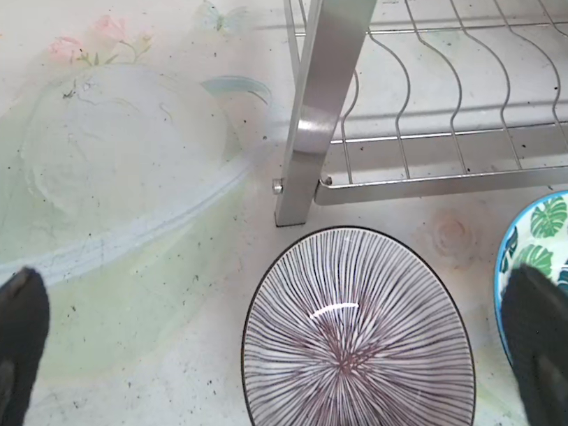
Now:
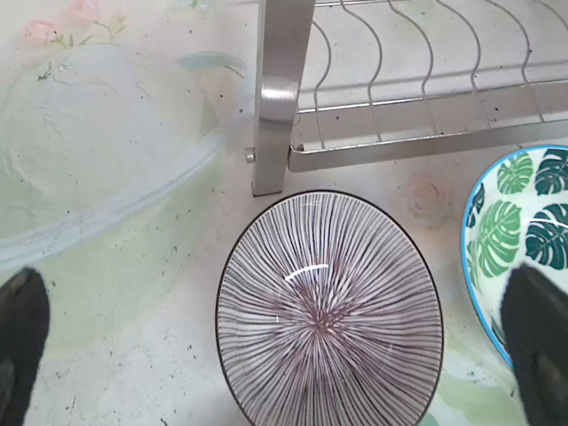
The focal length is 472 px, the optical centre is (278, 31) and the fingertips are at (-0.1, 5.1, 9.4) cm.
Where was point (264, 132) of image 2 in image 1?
[294, 163]
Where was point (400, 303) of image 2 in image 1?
[428, 347]
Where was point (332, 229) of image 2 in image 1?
[358, 266]
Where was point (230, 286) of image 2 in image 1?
[256, 322]
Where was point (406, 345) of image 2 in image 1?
[435, 392]
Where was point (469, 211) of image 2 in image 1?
[502, 256]
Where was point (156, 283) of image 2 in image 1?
[176, 312]
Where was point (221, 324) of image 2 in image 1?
[247, 362]
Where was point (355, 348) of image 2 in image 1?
[381, 392]
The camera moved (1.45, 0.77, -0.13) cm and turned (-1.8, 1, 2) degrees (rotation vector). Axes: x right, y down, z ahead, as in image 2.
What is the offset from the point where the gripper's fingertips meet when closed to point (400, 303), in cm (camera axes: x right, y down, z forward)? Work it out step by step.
Same point in image 1: (428, 347)
Lens distortion: small
Without the rotation = (428, 347) rotated by (1.8, -1, -2) degrees = (426, 319)
Disparity in x = 426 − 400 = 26 px
Pixels from centre = 426 − 278 = 148 px
Depth = (focal length × move right − pixels from centre × move ahead) ÷ disparity = (472 × 1.45 − 148 × (-0.13)) ÷ 26 = (684.4 − (-19.24)) ÷ 26 = 703.64 ÷ 26 = 27.1 cm
Right of the camera ≈ 7.0 cm
Down from the camera ≈ 14.7 cm
Offset = (right, down, depth) − fingertips = (7.0, 14.7, 27.1) − (-0.1, 5.1, 9.4) = (7.1, 9.6, 17.7) cm
Between the fingers? no
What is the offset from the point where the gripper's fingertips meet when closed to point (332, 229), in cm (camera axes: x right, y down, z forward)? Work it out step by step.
Same point in image 1: (358, 266)
Lens distortion: small
Without the rotation = (358, 266) rotated by (1.8, -1, -2) degrees = (356, 244)
Disparity in x = 356 − 332 = 24 px
Pixels from centre = 356 − 278 = 78 px
Depth = (focal length × move right − pixels from centre × move ahead) ÷ disparity = (472 × 1.45 − 78 × (-0.13)) ÷ 24 = (684.4 − (-10.14)) ÷ 24 = 694.54 ÷ 24 = 28.9 cm
Right of the camera ≈ 3.3 cm
Down from the camera ≈ 11.4 cm
Offset = (right, down, depth) − fingertips = (3.3, 11.4, 28.9) − (-0.1, 5.1, 9.4) = (3.4, 6.3, 19.5) cm
Between the fingers? no
